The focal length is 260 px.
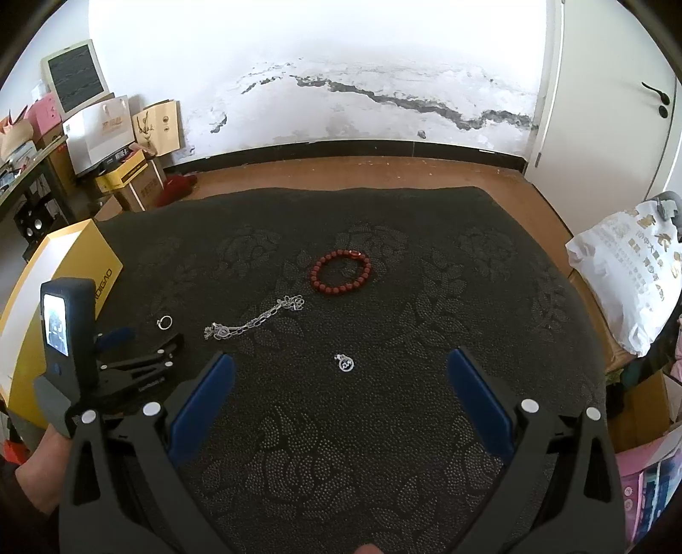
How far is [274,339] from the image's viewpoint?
24.6 centimetres

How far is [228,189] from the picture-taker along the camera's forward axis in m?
1.297

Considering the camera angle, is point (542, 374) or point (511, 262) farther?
point (511, 262)

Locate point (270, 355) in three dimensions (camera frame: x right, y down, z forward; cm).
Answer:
(-6.9, 7.2, 23.5)

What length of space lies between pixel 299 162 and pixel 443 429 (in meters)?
1.543

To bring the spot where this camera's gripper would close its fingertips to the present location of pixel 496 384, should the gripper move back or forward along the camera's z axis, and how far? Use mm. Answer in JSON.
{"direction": "back", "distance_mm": 53}

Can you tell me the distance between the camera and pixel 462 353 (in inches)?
3.86

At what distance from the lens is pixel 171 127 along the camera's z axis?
44.21 inches

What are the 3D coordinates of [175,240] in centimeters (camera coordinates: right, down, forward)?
(-26.6, -6.4, 35.4)

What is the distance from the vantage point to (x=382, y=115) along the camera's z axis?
4.094ft

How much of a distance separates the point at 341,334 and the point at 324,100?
1404 millimetres

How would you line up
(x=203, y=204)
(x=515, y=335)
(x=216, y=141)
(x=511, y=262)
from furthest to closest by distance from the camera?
(x=216, y=141) → (x=203, y=204) → (x=511, y=262) → (x=515, y=335)

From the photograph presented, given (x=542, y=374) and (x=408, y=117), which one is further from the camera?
(x=408, y=117)

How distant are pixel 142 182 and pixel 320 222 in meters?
1.426

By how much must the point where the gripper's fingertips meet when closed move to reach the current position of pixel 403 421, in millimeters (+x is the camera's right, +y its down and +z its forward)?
(50, 81, 62)

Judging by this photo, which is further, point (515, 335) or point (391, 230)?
point (391, 230)

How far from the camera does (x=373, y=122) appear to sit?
1.282m

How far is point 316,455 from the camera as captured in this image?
0.176 meters

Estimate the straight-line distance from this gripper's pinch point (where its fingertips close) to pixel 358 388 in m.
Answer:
0.102

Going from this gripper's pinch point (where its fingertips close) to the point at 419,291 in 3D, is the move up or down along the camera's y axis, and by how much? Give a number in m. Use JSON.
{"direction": "up", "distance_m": 0.024}

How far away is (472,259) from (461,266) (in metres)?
0.022

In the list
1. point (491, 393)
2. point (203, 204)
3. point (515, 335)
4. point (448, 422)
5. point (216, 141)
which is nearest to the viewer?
point (491, 393)

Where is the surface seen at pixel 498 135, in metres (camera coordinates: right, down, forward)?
(0.979, -0.903, 1.236)

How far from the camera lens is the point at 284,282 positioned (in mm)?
290

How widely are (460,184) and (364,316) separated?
1.275 m

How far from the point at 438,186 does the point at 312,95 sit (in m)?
0.843

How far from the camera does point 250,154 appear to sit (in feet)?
4.685
